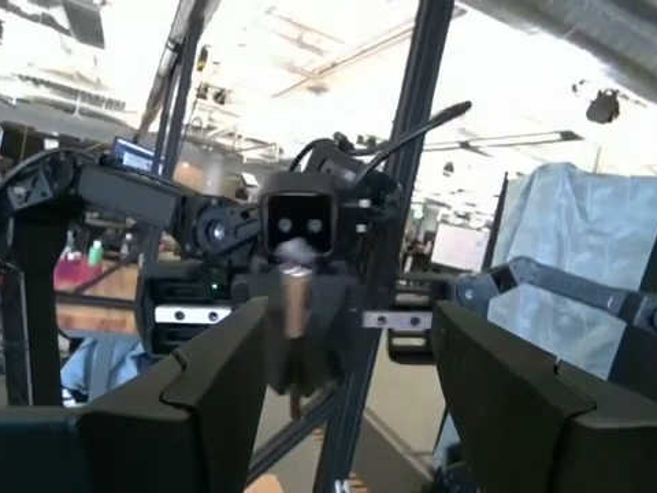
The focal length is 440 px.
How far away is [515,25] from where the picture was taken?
105.80 inches

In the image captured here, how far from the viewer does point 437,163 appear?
4.545m

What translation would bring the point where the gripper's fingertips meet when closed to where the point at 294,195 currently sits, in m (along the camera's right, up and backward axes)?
(-0.027, 0.051, -0.159)

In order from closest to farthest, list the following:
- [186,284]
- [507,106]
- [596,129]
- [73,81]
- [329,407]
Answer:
[186,284], [329,407], [596,129], [507,106], [73,81]

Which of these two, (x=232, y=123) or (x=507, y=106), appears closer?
(x=507, y=106)

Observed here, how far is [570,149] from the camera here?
4.016 metres

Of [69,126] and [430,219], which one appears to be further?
[69,126]

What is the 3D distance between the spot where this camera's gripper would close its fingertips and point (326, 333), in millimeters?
122

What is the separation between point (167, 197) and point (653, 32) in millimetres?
3332

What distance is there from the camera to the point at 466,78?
13.179 feet

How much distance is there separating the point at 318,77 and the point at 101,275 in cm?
378.4

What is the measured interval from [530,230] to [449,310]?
2.329 m

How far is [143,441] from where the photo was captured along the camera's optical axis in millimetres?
41

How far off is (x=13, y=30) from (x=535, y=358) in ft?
20.678

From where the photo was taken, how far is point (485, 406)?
8.1cm

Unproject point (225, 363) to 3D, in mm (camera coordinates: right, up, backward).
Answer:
(-17, -19, -70)

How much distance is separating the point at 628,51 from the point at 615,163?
4.035 feet

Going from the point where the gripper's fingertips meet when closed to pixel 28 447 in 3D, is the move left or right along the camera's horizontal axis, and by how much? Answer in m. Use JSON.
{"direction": "left", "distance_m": 0.030}

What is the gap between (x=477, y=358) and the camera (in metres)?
0.083

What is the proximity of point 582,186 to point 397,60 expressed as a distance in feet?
9.606

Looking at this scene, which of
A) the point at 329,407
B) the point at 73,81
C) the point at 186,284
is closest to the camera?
the point at 186,284

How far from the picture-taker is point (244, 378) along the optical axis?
0.253 ft

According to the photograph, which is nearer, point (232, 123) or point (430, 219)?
point (430, 219)

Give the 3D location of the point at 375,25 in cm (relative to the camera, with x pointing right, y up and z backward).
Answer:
(43.4, 205.5, -413.0)

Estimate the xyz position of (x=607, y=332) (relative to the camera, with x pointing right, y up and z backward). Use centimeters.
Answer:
(119.9, -36.9, -193.1)

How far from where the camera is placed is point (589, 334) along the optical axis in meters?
1.973

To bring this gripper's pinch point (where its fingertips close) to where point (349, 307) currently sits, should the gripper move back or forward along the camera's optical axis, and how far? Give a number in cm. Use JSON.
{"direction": "forward", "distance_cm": 14.0}
